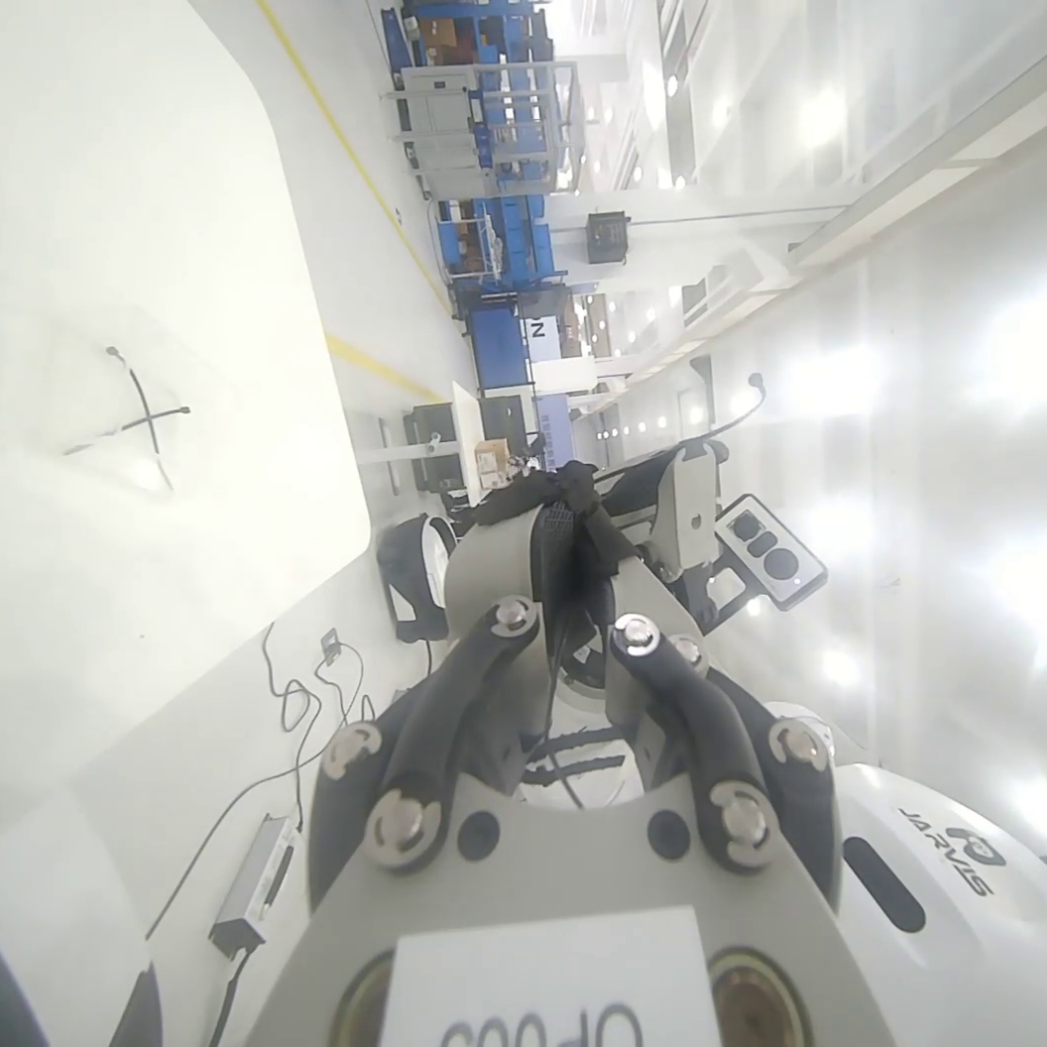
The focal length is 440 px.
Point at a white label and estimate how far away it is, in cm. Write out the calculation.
Location: (625, 980)
Edges: (393, 977), (707, 977)
Size in pixels = 707 - 393 = 314 px
True size ≈ 3.4 cm
Depth = focal length × true size / size in pixels = 440 × 3.4 / 314 = 4.8 cm
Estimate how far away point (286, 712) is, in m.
1.154
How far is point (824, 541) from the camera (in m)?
4.319
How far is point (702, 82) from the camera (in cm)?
514.1
